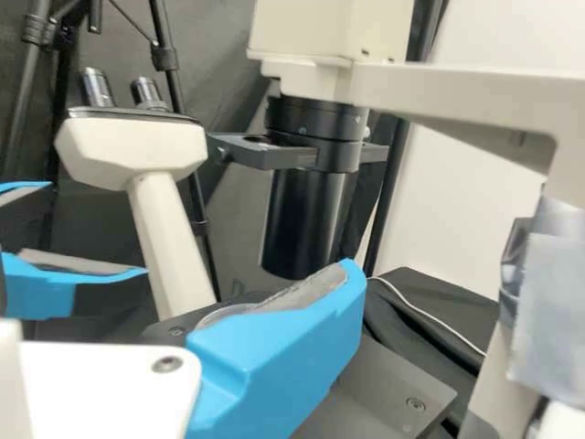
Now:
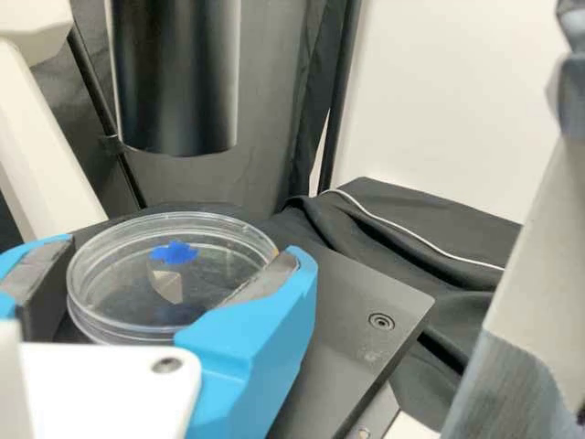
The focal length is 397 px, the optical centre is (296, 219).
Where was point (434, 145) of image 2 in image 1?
[473, 245]
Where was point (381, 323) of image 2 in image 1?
[415, 406]
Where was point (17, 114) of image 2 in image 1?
[169, 225]
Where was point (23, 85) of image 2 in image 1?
[174, 204]
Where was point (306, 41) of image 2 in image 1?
hidden
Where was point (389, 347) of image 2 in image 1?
[420, 424]
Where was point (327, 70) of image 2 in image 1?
[377, 171]
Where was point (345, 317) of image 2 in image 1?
[389, 398]
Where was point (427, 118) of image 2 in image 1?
[467, 220]
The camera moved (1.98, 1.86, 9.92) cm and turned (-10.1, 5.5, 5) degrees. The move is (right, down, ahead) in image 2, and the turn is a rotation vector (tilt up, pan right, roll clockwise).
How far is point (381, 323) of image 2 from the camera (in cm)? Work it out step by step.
In image 1: (415, 406)
Lens distortion: small
Corrected for the turn = (415, 406) rotated by (10.1, -5.5, -5) degrees = (380, 315)
Disparity in y = 315 − 323 = -8 px, too small to triangulate
Depth ≈ 19.0 cm
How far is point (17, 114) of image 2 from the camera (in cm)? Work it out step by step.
In image 1: (169, 225)
Lens distortion: small
Corrected for the turn = (169, 225) rotated by (10.1, -5.5, -5) degrees = (122, 167)
Disparity in x = 122 − 17 = 105 px
Pixels from centre = 122 − 296 = -174 px
Depth = (focal length × move right − pixels from centre × move ahead) / disparity = (397 × 1.98 − (-174) × 9.92) / 105 = (786.06 − (-1726.08)) / 105 = 2512.14 / 105 = 23.9 cm
